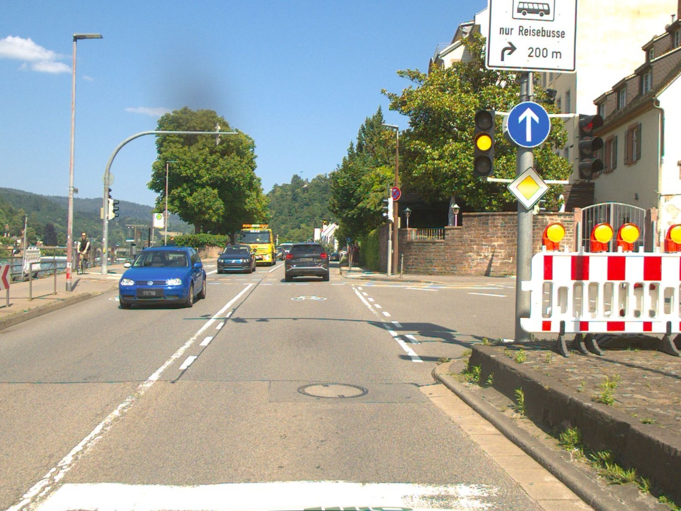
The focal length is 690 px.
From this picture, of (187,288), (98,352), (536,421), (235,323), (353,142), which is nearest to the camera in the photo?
(536,421)

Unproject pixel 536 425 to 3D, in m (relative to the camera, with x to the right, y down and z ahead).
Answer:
(1.65, 1.36, 5.83)

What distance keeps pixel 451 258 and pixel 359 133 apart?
94.0 ft

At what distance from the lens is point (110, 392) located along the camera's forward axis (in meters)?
7.12

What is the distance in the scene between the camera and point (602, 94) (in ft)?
128

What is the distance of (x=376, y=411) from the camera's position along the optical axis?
6.46m

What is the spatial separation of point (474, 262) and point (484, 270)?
50 centimetres

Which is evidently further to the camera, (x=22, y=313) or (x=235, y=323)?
(x=22, y=313)

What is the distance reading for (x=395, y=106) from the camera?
3411 cm

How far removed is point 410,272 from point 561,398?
2512cm

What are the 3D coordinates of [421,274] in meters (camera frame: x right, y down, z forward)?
(3.30, 0.74, 28.30)

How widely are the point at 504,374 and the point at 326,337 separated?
15.1 ft

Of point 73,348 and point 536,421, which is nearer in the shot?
point 536,421

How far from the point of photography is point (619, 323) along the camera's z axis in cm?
750

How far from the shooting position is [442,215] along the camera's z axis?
39114 millimetres

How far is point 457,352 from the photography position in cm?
1008

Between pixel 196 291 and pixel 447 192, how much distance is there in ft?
51.9

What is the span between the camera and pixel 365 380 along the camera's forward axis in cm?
798

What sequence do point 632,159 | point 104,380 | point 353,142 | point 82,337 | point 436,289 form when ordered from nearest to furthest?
point 104,380
point 82,337
point 436,289
point 632,159
point 353,142

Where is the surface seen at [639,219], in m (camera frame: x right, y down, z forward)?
(12.78, -1.46, 29.81)

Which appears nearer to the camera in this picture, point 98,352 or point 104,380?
point 104,380

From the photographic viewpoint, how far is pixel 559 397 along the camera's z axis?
5.79 metres

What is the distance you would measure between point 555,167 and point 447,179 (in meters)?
4.68
